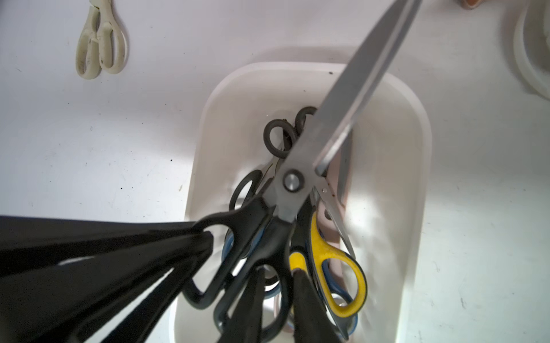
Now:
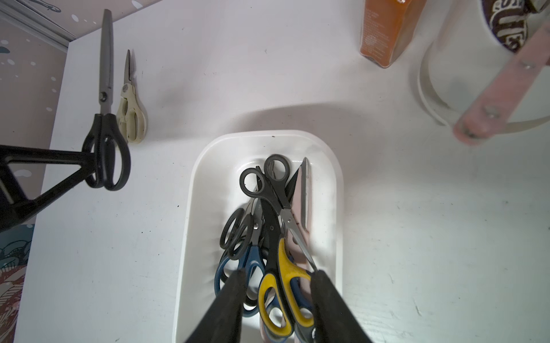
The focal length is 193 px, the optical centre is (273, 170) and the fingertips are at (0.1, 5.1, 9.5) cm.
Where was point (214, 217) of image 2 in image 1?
[224, 177]
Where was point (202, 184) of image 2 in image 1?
[215, 129]
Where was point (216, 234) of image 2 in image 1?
[224, 198]
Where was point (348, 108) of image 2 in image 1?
[413, 58]
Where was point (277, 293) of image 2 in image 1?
[307, 274]
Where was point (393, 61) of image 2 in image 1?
[482, 1]
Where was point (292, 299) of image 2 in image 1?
[324, 283]
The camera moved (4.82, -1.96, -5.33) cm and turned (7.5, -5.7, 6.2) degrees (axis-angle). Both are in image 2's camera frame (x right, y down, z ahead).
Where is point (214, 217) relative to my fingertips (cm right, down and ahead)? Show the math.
Match in image 1: (224, 177)
Lens distortion: small
Corrected for the turn = (224, 177) rotated by (-7.5, 5.7, -6.2) degrees = (246, 206)
Parallax in x = 246 - 214 = 32 px
Pixels from centre = 246 - 273 = -27 px
Depth = (focal length * move right - pixels from centre * move ahead) / parallax = (193 * 4.82 - (-27) * (-5.33)) / 32 = (930.26 - 143.91) / 32 = 786.35 / 32 = 24.6 cm
Right of the camera ~ -7.5 cm
Down from the camera ~ 5.6 cm
Offset = (right, down, depth) - fingertips = (-7.5, 5.6, 24.6) - (0.1, 5.1, 9.5) = (-7.6, 0.5, 15.1) cm
Would closing now pinch that exact spot? no
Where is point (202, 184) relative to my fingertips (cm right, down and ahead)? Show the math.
Match in image 1: (215, 129)
Lens distortion: small
Corrected for the turn = (215, 129) rotated by (-7.5, 5.7, -6.2) degrees = (234, 161)
Parallax in x = 234 - 202 = 32 px
Pixels from centre = 234 - 273 = -39 px
Depth = (focal length * move right - pixels from centre * move ahead) / parallax = (193 * 4.82 - (-39) * (-5.33)) / 32 = (930.26 - 207.87) / 32 = 722.39 / 32 = 22.6 cm
Right of the camera ~ -8.4 cm
Down from the camera ~ 1.5 cm
Offset = (right, down, depth) - fingertips = (-8.4, 1.5, 22.6) - (0.1, 5.1, 9.5) = (-8.5, -3.6, 13.1) cm
Would closing now pinch that exact spot? no
